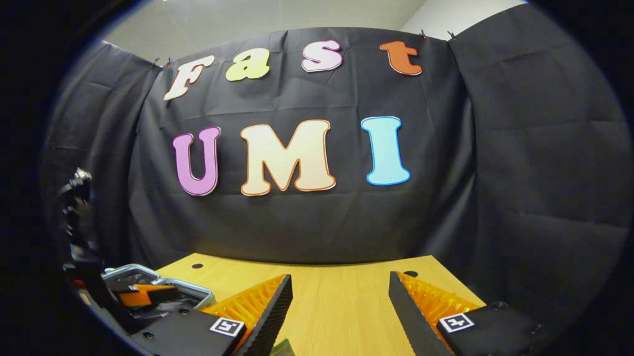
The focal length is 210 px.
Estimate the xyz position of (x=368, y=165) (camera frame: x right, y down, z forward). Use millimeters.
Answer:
(193, -53, 727)

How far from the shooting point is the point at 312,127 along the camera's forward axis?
74.2 cm

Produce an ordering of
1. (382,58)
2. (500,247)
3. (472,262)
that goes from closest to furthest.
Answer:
(500,247) → (472,262) → (382,58)

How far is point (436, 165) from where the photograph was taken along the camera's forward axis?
691 mm

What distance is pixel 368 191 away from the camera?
2.356ft

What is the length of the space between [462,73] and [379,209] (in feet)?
3.250

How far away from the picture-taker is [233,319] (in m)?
0.077

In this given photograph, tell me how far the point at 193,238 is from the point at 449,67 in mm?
1645

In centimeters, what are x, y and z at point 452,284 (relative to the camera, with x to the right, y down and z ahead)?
(41.2, 37.9, 42.8)

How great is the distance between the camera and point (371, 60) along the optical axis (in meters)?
0.783

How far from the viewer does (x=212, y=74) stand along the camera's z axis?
2.632 feet

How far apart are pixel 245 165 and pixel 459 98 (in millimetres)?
1044

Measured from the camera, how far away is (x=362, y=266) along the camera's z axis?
2.276ft

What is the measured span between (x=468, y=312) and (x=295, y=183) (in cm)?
69.5

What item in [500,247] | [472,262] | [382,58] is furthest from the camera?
[382,58]

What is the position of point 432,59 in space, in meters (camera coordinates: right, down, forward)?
(0.587, -0.742, 0.755)

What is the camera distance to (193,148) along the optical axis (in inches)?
30.11

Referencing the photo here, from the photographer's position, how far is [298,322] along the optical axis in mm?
377

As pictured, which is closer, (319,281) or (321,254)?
(319,281)

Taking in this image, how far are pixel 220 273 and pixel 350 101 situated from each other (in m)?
0.946

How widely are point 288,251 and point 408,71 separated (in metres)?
1.091

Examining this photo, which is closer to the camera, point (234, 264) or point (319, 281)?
point (319, 281)
